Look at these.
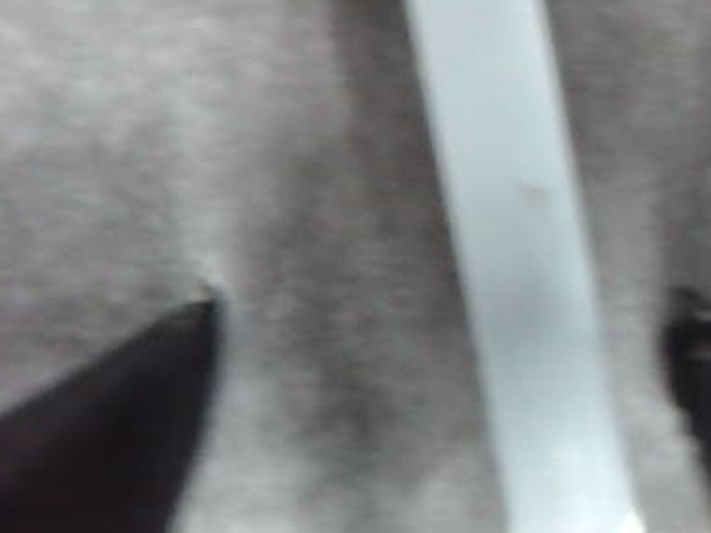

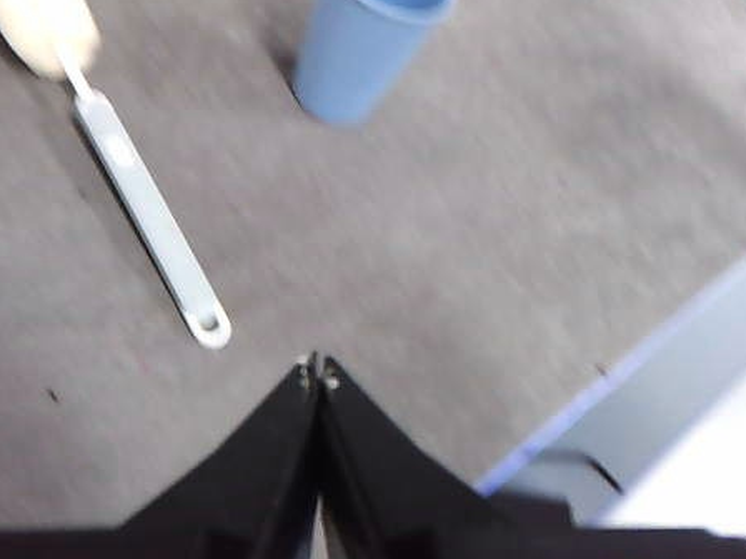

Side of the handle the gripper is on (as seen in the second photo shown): right
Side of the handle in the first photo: right.
